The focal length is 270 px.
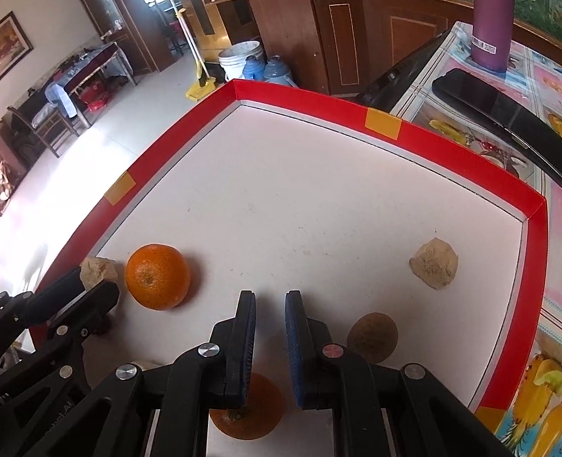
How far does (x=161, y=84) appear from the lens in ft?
7.942

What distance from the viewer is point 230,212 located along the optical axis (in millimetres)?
165

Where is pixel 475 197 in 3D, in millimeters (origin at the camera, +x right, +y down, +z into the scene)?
(129, -20, 143)

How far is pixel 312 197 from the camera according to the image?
0.161 m

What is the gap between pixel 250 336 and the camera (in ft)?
0.299

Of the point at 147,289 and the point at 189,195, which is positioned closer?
the point at 147,289

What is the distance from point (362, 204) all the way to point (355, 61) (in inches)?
54.95

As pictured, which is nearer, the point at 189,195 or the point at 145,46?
the point at 189,195

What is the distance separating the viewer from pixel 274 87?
0.192 m

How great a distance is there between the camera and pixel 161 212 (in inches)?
6.92

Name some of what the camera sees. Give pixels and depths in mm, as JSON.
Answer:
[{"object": "large orange", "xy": [158, 283], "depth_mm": 118}]

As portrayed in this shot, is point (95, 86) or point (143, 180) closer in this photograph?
point (143, 180)

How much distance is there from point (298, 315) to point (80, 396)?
98 mm

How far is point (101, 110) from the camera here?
2618mm

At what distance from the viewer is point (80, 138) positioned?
2335 mm

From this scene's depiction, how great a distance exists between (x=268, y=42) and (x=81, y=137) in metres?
2.470

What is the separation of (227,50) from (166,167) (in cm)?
178.7

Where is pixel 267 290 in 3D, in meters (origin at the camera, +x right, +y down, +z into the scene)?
(-0.007, 0.032, 0.136)
